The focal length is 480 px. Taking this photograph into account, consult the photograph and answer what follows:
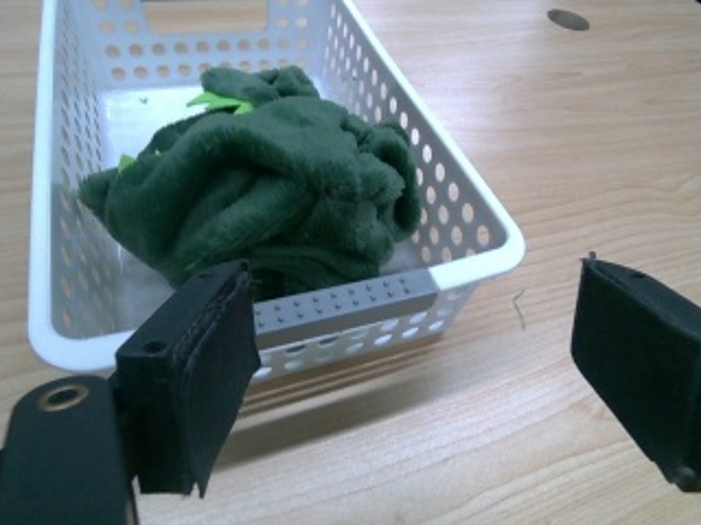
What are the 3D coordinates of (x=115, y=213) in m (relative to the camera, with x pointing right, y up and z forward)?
(-0.089, 0.019, 0.183)

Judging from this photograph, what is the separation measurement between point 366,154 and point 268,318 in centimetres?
9.3

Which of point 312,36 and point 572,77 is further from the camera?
point 572,77

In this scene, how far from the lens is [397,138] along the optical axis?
22.1 cm

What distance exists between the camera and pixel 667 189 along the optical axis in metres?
0.345

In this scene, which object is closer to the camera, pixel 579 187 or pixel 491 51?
pixel 579 187

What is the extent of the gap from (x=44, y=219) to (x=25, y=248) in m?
0.101

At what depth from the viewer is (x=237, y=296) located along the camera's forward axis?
91 millimetres

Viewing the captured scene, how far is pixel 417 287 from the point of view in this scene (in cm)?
16.7

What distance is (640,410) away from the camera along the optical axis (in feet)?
0.259

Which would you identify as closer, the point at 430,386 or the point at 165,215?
the point at 165,215

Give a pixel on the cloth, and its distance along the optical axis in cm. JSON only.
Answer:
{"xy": [263, 187], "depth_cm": 17.7}

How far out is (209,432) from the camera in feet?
0.250

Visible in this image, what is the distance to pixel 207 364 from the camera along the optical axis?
7.6 centimetres

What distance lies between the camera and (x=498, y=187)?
1.058 ft

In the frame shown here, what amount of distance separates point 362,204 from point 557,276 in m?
0.148

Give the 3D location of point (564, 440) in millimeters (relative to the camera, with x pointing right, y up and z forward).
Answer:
(99, -83, 216)

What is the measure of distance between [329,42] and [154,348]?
1.039ft
